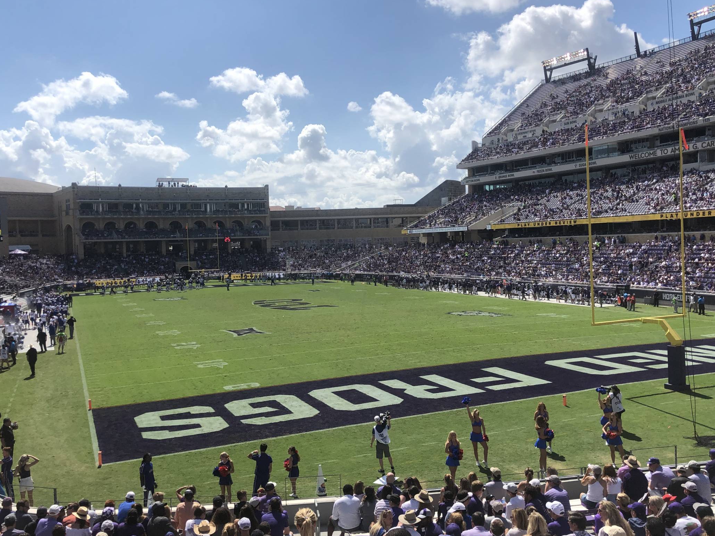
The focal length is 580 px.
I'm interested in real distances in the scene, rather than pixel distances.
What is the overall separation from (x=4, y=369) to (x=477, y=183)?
64.9m

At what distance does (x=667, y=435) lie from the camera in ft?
45.1

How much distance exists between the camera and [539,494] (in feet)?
24.2

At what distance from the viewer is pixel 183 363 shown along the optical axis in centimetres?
2302

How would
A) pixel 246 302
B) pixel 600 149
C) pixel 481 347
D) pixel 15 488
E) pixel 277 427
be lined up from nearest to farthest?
pixel 15 488 < pixel 277 427 < pixel 481 347 < pixel 246 302 < pixel 600 149

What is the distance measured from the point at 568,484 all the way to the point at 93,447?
1071cm

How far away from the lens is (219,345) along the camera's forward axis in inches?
1058

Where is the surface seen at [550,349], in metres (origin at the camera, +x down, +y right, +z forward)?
(3.35, 7.89, 23.92)

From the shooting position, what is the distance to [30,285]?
59307 mm

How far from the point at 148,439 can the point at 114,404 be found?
12.8 ft

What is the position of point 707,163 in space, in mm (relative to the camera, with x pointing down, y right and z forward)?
(-9178, 30752, 51620)

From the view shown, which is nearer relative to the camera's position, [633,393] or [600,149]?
[633,393]

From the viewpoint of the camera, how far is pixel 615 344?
24.8m

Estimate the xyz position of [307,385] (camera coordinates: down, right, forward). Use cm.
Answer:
(387, -164, 1927)

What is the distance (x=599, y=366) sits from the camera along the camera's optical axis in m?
20.7

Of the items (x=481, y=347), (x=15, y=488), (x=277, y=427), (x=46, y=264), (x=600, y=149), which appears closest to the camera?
(x=15, y=488)

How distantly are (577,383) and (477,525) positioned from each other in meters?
13.0

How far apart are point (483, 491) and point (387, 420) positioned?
3585 millimetres

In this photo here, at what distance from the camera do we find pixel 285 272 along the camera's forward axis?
3064 inches

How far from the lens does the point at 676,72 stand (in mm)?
61001

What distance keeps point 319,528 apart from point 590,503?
4127 millimetres

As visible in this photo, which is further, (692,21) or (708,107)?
(692,21)

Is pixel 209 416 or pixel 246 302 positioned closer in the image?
pixel 209 416
